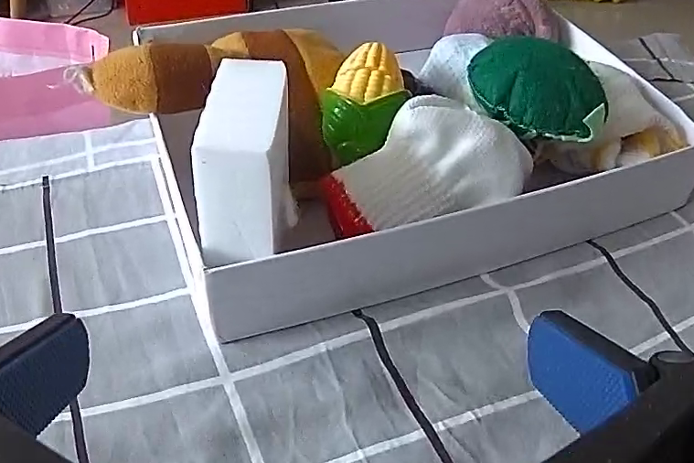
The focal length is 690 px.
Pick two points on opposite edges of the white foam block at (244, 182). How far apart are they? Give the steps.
Actual span ≈ 7.8 cm
Endpoints: (234, 59), (251, 260)
Span in pixels = √((251 - 234)² + (260 - 59)²) = 202 px
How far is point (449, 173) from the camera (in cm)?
27.1
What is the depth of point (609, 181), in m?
0.29
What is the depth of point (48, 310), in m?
0.28
